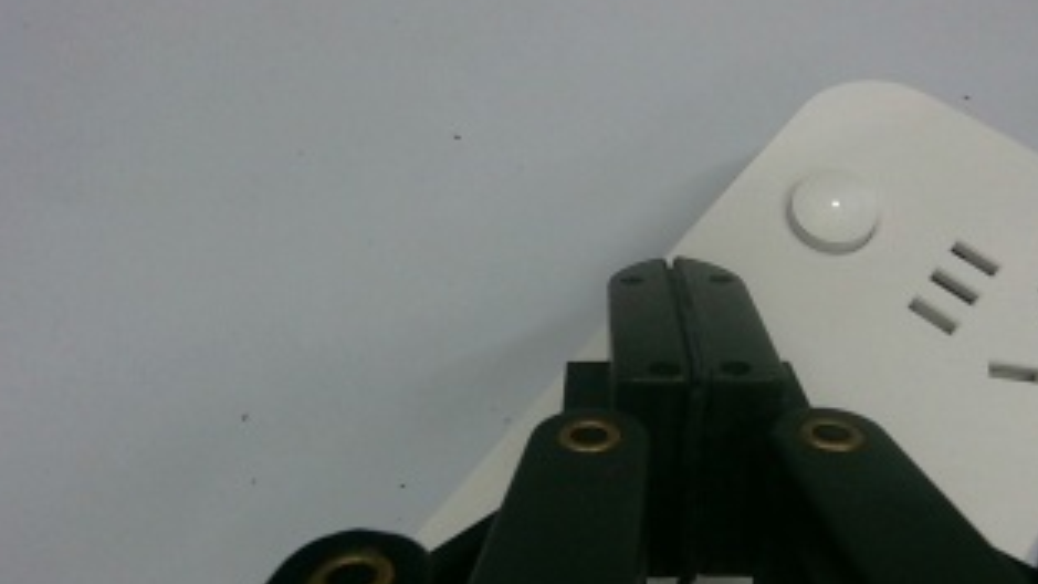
> Please give distance of the plain round button near (834, 210) from the white power strip near (913, 360). (Unit: metres) Number only.
0.028
> Find the true width of the plain round button. (Unit: metres) Number only.
0.014
> Depth estimate for the plain round button, please. (Unit: metres) Number only.
0.120
